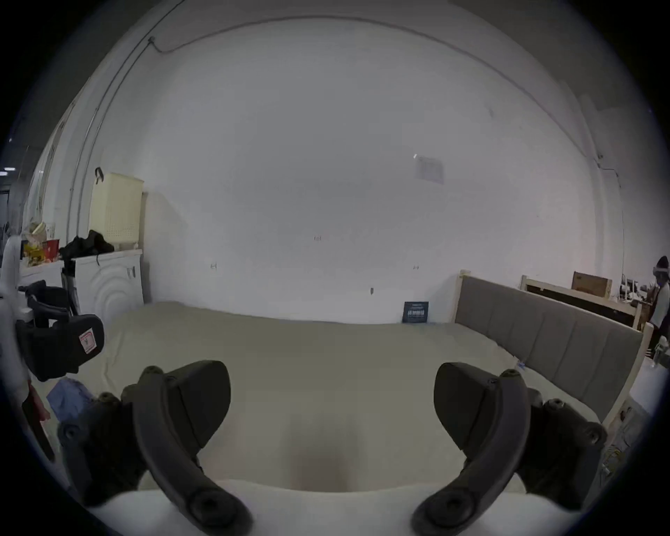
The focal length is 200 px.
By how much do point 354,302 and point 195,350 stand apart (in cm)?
87.0

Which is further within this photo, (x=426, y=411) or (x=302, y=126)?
(x=302, y=126)

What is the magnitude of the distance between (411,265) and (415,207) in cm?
36.0

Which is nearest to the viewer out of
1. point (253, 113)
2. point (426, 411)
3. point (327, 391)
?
point (426, 411)

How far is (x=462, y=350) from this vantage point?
711mm

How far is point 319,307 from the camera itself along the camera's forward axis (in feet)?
3.811

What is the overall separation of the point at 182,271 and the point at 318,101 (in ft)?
4.925

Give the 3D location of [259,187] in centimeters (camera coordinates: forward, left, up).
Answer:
(108.8, 46.2, 48.9)

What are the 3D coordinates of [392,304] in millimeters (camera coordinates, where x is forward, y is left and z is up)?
(1178, -353, -222)

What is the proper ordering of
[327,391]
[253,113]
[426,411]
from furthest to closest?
[253,113] → [327,391] → [426,411]

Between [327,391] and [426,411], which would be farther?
[327,391]

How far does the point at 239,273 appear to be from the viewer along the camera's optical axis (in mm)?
1127

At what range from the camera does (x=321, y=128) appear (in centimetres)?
106.5

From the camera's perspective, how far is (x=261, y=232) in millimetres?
1112

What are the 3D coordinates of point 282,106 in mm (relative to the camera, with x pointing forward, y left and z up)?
(1040, 361, 1119)

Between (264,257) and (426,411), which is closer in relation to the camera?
(426,411)

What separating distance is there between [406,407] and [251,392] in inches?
16.64

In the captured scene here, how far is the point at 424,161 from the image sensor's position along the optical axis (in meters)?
1.104

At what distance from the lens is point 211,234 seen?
3.607 ft

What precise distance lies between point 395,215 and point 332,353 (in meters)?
0.849

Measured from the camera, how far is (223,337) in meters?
0.729

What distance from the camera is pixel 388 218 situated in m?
1.132

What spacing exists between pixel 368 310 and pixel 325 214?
623 mm
